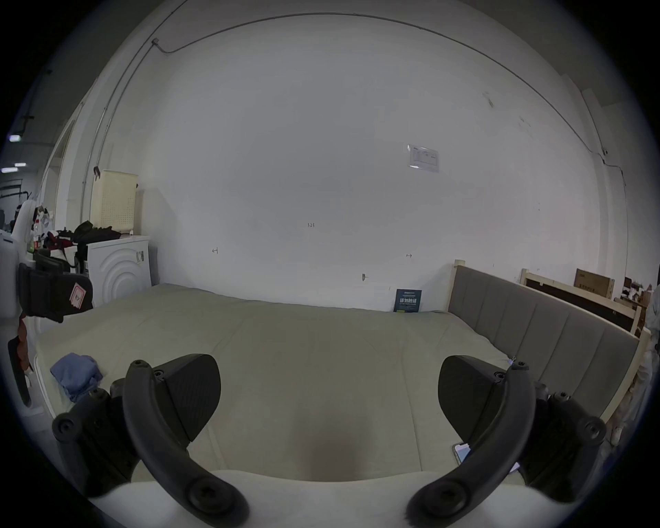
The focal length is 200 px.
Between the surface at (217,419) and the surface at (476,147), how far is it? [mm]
Approximately 1947mm
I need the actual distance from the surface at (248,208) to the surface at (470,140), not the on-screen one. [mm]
Approximately 1649mm
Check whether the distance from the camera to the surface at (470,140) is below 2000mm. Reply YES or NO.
YES
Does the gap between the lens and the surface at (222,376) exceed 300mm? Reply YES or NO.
YES
